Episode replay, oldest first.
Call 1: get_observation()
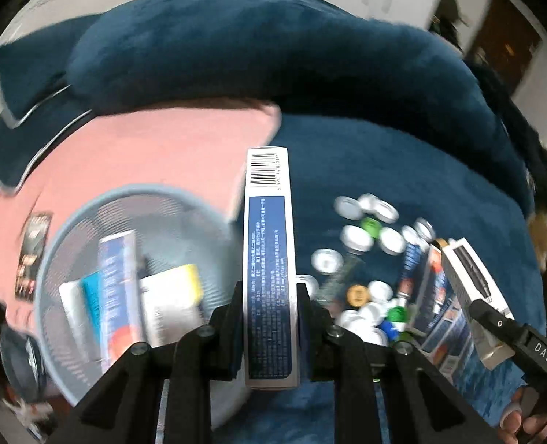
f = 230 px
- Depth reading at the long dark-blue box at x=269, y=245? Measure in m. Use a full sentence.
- From where the picture was taken, the long dark-blue box at x=269, y=245 is about 0.113 metres away.
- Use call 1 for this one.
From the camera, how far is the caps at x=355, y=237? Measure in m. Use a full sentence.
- Measured from the camera, the caps at x=355, y=237 are 0.278 metres away.
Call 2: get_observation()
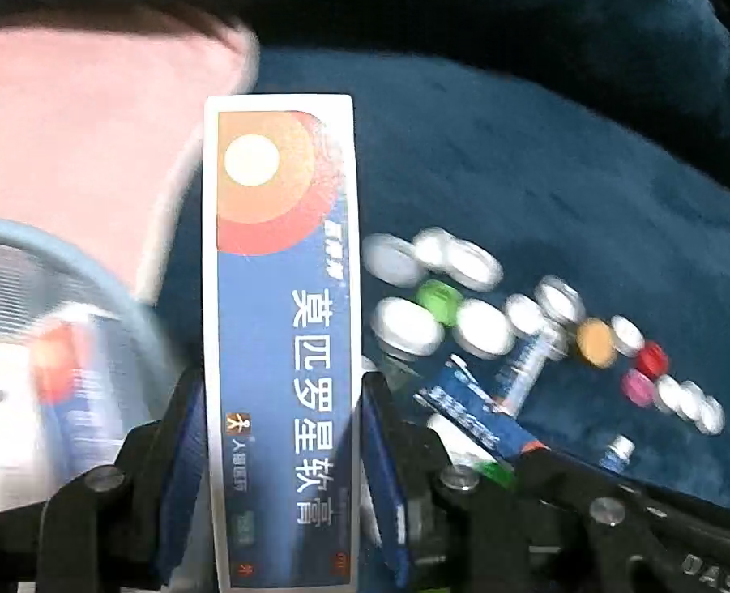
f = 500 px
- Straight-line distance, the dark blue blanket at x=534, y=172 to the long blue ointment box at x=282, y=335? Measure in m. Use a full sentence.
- The long blue ointment box at x=282, y=335 lies at a distance from the dark blue blanket at x=534, y=172 of about 0.450 metres.
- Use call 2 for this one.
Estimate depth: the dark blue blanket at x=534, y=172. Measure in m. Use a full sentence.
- From the look of it, the dark blue blanket at x=534, y=172 is 0.492 metres from the camera.
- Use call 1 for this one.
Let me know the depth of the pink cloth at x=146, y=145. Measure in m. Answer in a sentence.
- The camera's distance to the pink cloth at x=146, y=145 comes out to 0.352 metres.
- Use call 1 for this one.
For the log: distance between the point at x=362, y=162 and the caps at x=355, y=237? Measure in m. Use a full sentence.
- From the point at x=362, y=162 to the caps at x=355, y=237 it is 0.206 metres.
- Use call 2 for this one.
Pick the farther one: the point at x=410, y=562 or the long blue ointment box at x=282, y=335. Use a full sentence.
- Ranking the point at x=410, y=562 and the long blue ointment box at x=282, y=335 by depth, the farther comes out as the long blue ointment box at x=282, y=335.
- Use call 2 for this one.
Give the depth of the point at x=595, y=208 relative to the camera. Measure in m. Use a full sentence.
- The point at x=595, y=208 lies at roughly 0.498 metres from the camera.
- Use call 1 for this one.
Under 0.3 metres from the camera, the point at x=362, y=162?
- No.
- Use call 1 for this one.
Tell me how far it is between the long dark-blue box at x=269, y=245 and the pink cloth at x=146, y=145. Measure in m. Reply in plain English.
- Straight-line distance, the long dark-blue box at x=269, y=245 to the pink cloth at x=146, y=145: 0.366 metres.
